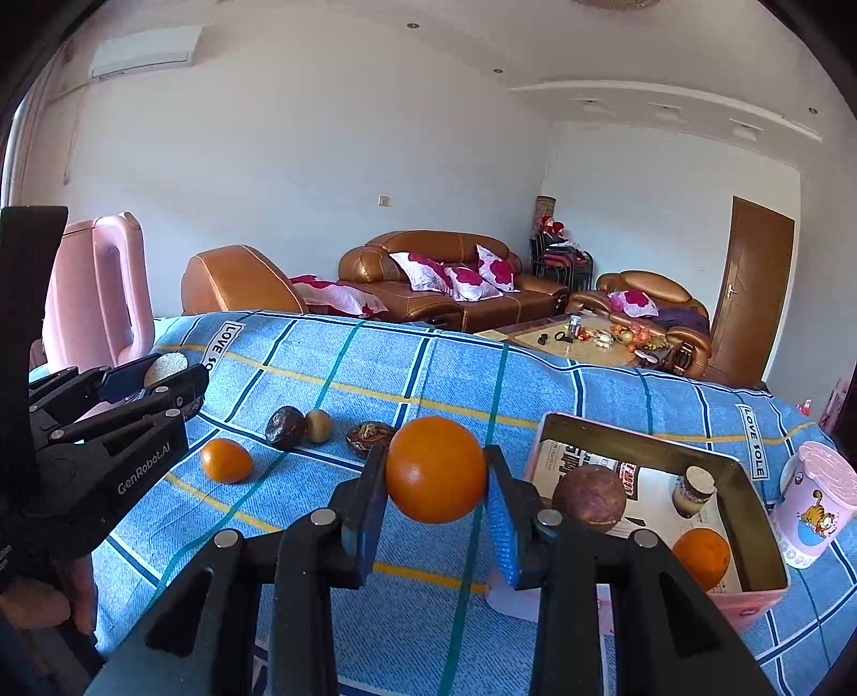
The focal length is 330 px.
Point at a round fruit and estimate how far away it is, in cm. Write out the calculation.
Pixel: (435, 460)
Edge pixels: (386, 469), (486, 469)
Size in pixels = 486 - 386 = 100 px
Physical size: about 3.3 cm
Depth = focal length * physical size / size in pixels = 330 * 3.3 / 100 = 10.9 cm
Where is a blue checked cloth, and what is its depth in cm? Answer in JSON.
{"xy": [421, 629], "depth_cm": 12.8}
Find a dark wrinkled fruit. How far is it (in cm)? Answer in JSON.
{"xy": [287, 426], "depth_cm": 23.8}
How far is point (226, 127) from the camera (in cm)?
139.7
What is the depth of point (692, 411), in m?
0.263
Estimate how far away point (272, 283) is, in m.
1.005
